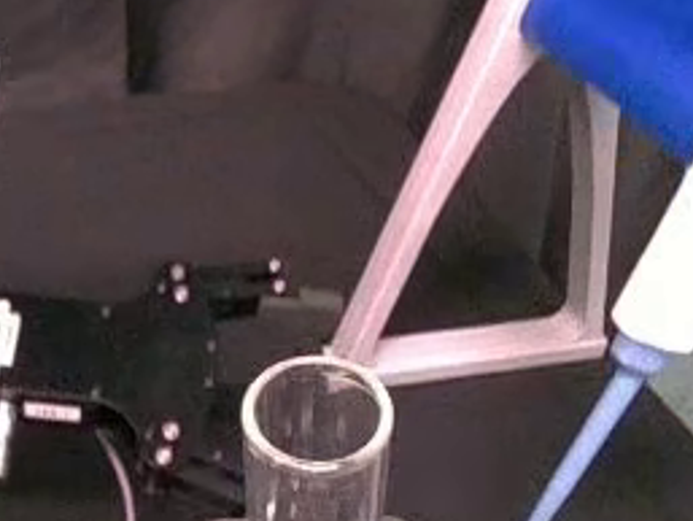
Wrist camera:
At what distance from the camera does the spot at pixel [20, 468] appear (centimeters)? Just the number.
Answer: 49.0
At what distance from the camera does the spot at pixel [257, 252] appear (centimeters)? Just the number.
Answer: 66.9
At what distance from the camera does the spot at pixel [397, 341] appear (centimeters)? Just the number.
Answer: 59.7
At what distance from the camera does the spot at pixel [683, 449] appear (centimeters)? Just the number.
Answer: 57.9
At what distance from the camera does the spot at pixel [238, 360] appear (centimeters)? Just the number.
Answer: 58.0
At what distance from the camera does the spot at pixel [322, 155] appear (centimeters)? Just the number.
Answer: 78.1
